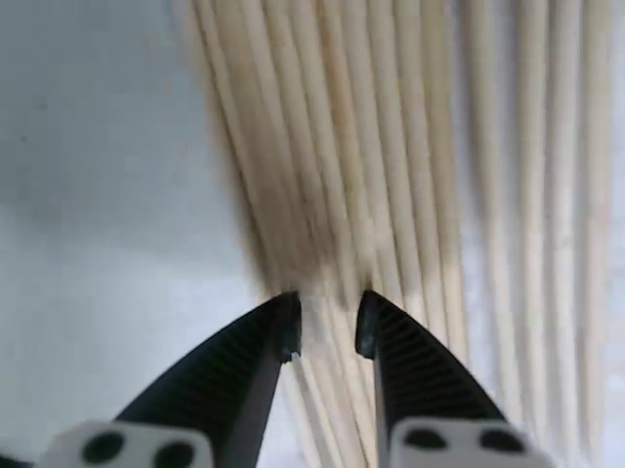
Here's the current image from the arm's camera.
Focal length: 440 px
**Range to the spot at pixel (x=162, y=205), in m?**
Maybe 0.125 m.

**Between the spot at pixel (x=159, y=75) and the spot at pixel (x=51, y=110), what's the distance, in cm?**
3.0 cm

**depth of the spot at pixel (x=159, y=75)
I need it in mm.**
The depth is 111 mm.

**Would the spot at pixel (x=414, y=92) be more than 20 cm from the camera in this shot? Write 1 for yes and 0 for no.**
0

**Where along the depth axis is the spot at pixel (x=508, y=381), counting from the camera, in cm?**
14.6 cm or so.

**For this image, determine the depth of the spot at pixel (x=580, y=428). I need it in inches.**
That's 6.1 in.

